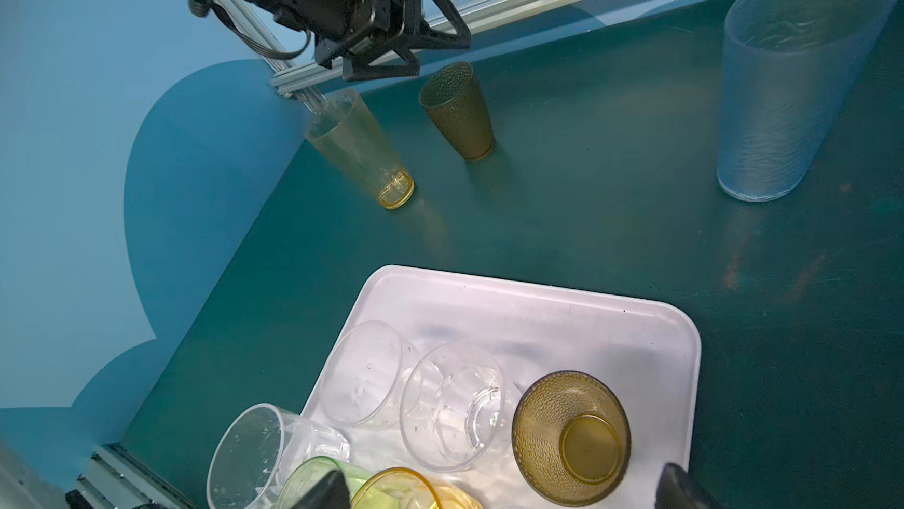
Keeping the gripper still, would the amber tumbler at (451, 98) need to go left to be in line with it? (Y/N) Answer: N
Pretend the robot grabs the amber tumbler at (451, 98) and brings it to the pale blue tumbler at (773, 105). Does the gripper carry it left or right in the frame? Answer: right
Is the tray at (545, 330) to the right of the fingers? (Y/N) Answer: Y
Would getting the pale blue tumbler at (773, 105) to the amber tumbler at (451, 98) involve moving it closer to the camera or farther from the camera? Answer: farther
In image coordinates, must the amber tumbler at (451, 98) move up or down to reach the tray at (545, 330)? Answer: down
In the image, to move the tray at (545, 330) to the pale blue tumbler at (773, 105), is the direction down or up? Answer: up
